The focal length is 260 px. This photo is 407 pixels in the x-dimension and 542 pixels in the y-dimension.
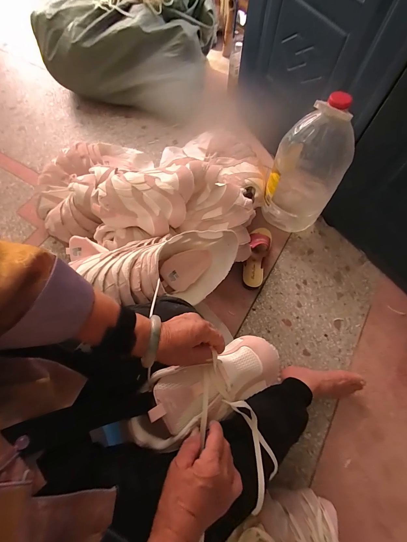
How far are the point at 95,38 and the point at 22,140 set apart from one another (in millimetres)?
507

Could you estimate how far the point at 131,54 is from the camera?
1007 mm

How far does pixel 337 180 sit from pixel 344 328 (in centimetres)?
43.6

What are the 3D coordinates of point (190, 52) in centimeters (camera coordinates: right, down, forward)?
(-5.2, -90.8, 106.7)

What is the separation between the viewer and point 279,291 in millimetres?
832

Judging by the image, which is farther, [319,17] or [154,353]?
[319,17]

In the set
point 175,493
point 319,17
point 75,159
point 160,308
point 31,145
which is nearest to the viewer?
point 175,493

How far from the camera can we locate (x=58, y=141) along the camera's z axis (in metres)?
1.093

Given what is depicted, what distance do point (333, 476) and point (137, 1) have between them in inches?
66.06

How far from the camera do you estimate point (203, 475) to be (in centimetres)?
28.2

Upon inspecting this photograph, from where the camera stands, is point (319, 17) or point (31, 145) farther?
point (31, 145)

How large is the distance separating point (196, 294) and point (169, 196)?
0.865ft

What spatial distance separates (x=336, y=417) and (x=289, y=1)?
3.828 ft

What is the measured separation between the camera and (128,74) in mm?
1068

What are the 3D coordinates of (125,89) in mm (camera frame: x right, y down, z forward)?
(-336, -784, 1111)

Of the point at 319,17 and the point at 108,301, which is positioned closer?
the point at 108,301

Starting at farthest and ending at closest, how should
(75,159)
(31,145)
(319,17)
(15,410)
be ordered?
(31,145) > (75,159) > (319,17) > (15,410)

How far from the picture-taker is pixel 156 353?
0.317 m

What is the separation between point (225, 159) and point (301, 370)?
2.325 feet

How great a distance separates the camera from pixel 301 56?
76.1 cm

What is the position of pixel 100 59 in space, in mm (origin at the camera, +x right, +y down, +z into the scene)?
(-404, -831, 1010)

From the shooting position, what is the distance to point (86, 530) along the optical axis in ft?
0.872

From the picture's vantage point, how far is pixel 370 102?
0.637 meters
